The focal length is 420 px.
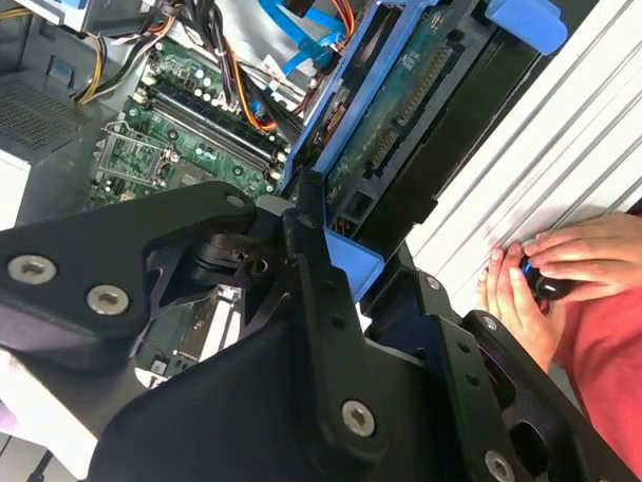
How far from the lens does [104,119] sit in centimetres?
40.1

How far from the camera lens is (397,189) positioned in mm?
124

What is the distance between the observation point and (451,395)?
7.9 cm

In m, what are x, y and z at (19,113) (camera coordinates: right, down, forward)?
(-0.245, -0.104, 0.334)

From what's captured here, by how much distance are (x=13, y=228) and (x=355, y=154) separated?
95mm

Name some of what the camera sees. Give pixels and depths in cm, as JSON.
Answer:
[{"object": "ribbed metal table", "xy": [572, 143], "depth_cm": 45.0}]

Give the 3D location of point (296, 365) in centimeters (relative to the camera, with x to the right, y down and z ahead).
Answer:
(-0.4, 2.2, 7.4)

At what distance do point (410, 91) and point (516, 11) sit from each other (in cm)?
3.1

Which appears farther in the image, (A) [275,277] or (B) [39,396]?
(A) [275,277]

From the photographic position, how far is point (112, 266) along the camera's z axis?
7.2cm

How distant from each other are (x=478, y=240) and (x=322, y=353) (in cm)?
48.2

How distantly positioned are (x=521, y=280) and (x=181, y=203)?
1.527ft

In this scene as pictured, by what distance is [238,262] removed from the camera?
0.366 ft

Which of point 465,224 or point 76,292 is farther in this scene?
point 465,224

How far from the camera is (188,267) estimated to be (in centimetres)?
10.3

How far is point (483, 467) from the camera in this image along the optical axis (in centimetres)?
6.7

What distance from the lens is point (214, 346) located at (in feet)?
1.54

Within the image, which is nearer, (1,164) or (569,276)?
(1,164)
